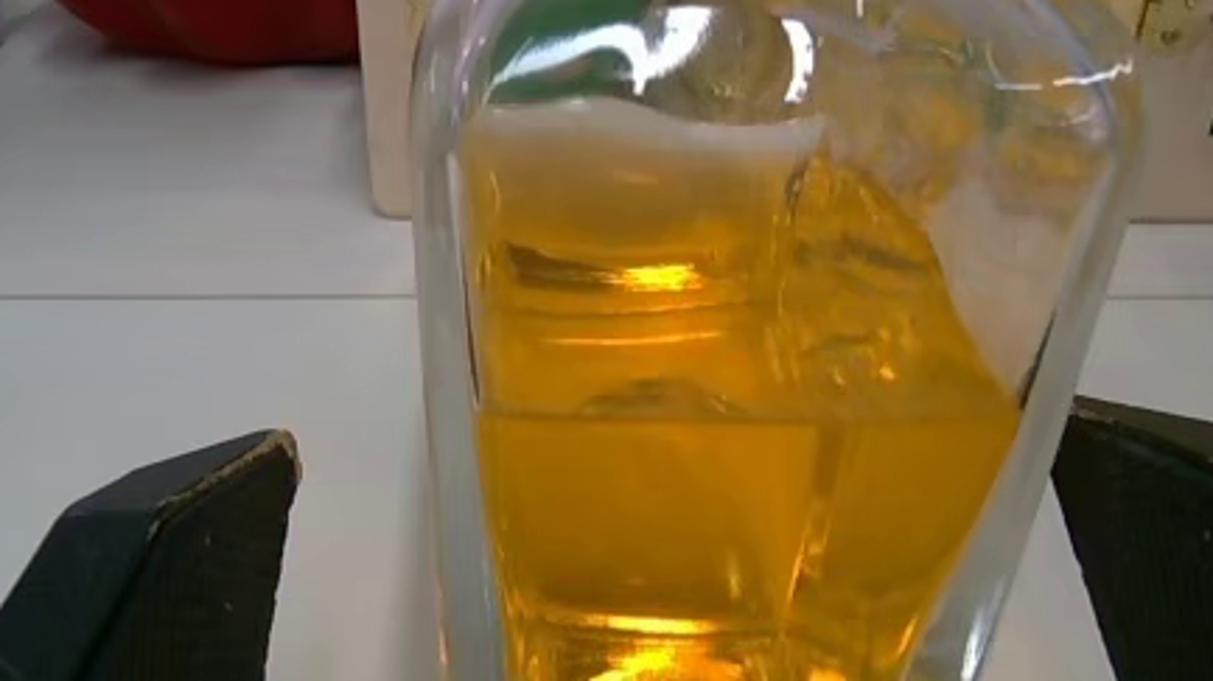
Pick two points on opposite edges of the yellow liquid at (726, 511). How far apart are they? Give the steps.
Real span ≈ 4.3 cm
Edges: (488, 530), (988, 492)
Span in pixels = √((988 − 488)² + (530 − 492)²) = 501 px
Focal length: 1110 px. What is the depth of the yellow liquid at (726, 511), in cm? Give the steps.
Depth = focal length × real span ÷ span in pixels = 1110 × 4.3 ÷ 501 = 9.5 cm
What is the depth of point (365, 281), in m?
0.28
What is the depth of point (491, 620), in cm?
10.8
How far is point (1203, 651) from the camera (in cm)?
7.6
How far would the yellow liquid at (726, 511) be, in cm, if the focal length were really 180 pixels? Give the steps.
Depth = focal length × real span ÷ span in pixels = 180 × 4.3 ÷ 501 = 1.5 cm
